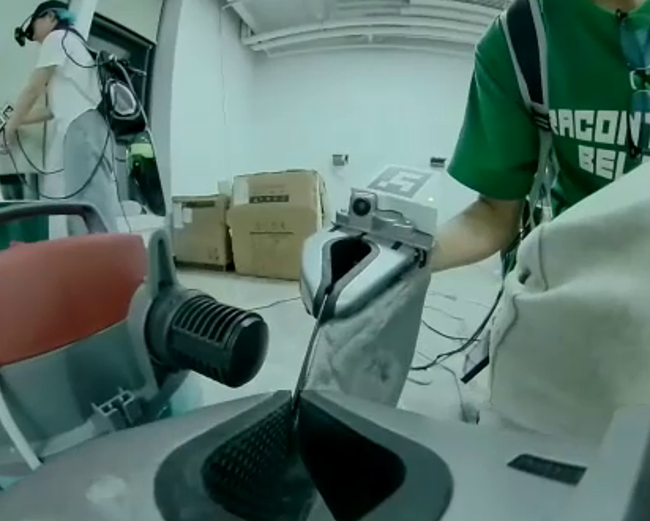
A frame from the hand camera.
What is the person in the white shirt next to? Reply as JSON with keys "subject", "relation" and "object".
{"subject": "person in white shirt", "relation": "next to", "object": "dark-framed doorway"}
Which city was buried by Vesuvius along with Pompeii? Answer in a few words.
Herculaneum.
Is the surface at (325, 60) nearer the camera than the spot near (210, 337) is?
No.
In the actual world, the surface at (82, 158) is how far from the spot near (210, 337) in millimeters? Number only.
1038
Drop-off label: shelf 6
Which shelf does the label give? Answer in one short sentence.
The label gives shelf 6.
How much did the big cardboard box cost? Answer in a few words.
Can't tell from the photo.
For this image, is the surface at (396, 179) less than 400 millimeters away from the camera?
Yes.
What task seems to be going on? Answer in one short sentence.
Someone seems to be using hand-held grippers with cameras to handle a thin item held between their jaws.
